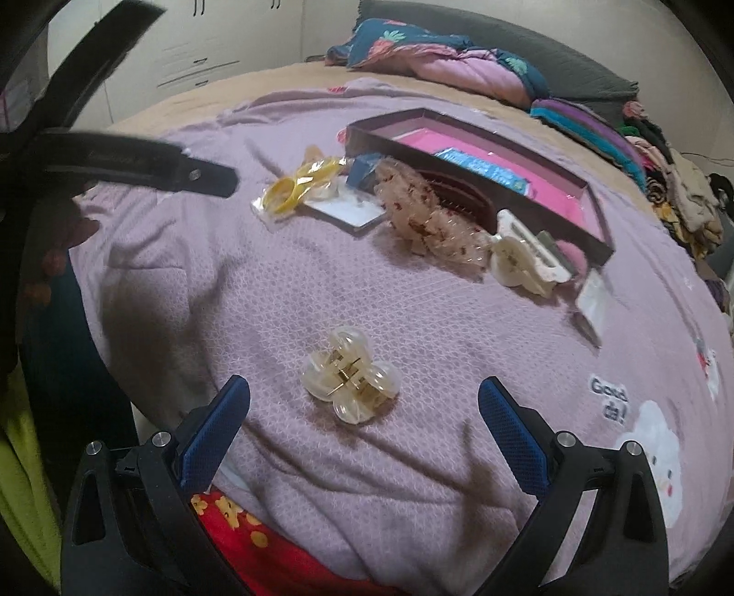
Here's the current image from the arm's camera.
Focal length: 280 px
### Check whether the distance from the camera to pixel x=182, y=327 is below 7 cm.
no

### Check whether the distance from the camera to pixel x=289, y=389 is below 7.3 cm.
no

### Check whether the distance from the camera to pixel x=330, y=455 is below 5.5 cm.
no

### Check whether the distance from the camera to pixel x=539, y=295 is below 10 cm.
no

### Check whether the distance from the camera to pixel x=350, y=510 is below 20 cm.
yes

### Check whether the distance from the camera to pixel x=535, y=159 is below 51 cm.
yes

